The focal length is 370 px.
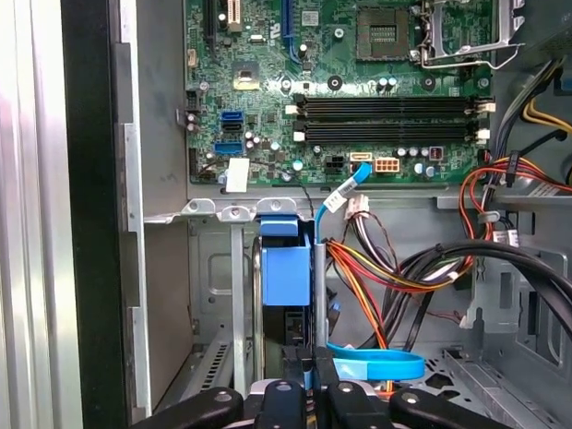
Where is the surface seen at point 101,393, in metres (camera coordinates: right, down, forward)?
(-0.076, 0.074, 0.147)

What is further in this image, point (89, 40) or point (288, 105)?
point (288, 105)

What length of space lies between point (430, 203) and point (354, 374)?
0.193 meters

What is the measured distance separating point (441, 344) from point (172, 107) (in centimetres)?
29.8

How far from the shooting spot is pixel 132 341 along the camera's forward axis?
0.152 m

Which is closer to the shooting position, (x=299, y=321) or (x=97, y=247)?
(x=97, y=247)

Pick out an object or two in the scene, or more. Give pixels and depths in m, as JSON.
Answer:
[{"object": "disk", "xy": [285, 273], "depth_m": 0.160}]

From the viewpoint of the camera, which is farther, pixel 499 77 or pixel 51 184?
pixel 499 77

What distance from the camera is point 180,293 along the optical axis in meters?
0.282

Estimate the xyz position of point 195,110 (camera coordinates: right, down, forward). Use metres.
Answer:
(-0.071, -0.082, 0.287)

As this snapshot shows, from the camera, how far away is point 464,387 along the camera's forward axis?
26.4 cm

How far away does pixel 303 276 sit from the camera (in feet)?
0.527

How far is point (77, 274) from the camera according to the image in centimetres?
14.5

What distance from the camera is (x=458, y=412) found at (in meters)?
0.097

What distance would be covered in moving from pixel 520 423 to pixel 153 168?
273 millimetres

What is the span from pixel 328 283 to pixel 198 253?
0.116 metres

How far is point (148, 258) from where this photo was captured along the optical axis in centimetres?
21.5

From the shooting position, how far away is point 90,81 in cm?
14.1
